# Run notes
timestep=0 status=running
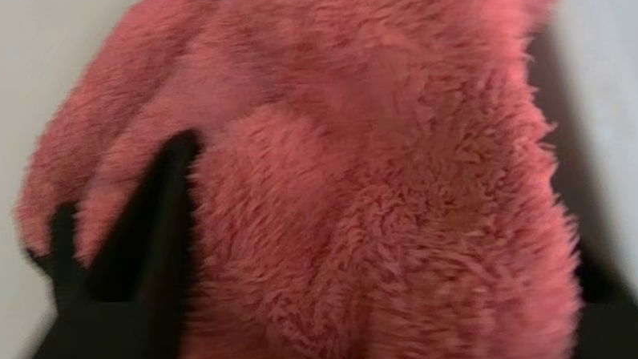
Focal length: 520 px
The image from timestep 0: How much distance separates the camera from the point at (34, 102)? 156mm.
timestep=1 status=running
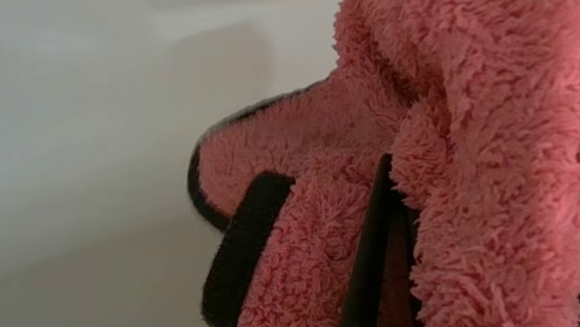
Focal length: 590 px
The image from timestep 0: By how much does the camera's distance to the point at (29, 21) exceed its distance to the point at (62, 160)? 35mm.
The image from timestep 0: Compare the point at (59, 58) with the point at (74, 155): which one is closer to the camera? The point at (74, 155).
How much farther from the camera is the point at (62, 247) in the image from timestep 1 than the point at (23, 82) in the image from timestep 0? 142mm.
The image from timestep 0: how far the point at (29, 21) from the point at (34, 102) 27mm.
